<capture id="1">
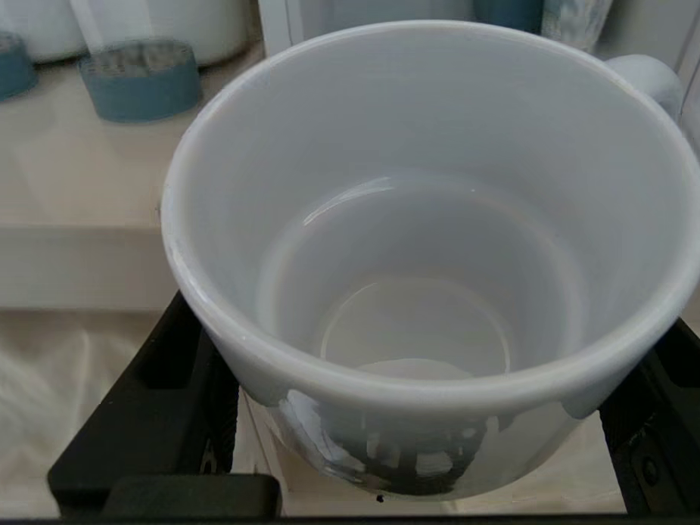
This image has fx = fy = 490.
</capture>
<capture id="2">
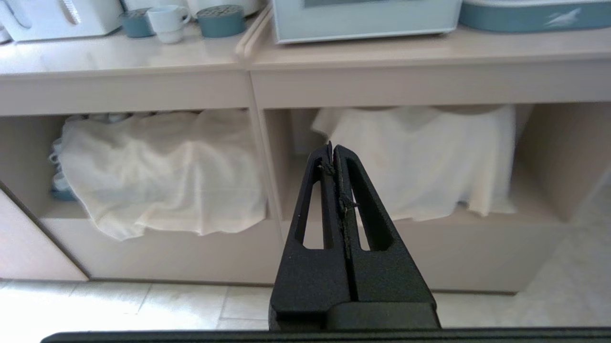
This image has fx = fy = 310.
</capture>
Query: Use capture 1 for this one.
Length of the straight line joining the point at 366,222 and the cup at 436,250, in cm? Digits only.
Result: 2.1
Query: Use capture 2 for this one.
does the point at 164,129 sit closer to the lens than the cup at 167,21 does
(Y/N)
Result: N
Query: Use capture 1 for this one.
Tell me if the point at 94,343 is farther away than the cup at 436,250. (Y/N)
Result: Y
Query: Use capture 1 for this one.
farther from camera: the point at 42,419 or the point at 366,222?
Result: point at 42,419
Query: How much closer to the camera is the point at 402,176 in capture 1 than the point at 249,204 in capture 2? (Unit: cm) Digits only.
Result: 81.6
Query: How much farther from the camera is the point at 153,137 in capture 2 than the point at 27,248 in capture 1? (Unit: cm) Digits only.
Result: 54.1
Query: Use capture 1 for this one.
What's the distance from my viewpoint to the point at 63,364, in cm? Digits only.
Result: 67.5
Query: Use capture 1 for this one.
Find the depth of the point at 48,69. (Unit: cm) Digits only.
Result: 65.5
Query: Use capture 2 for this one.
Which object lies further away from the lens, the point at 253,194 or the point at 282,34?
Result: point at 253,194
